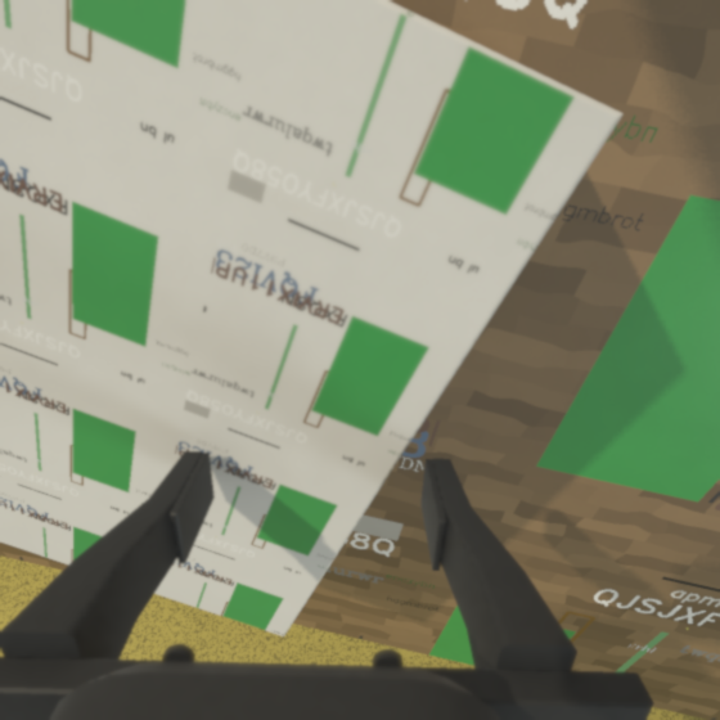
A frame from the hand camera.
The distance from the camera to the box located at (251,262) is 10.3 cm.
Comparing how far the point at (547,467) and the point at (329,644) are from the camera, the farther is the point at (329,644).
The estimated distance from the box located at (251,262) to the point at (658,93) is 12.9 cm.
Out of the point at (346,712) and the point at (248,611), closest to the camera is the point at (346,712).
